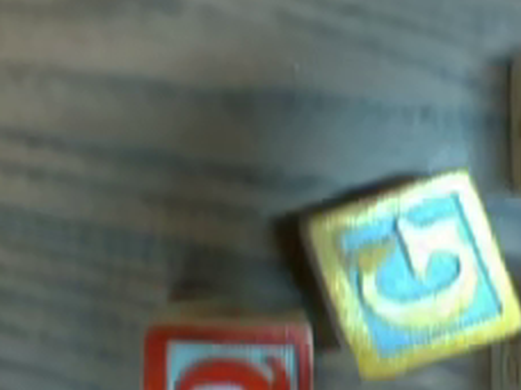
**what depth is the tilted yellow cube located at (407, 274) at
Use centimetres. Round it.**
about 13 centimetres

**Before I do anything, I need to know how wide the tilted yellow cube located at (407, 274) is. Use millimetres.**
about 31 millimetres

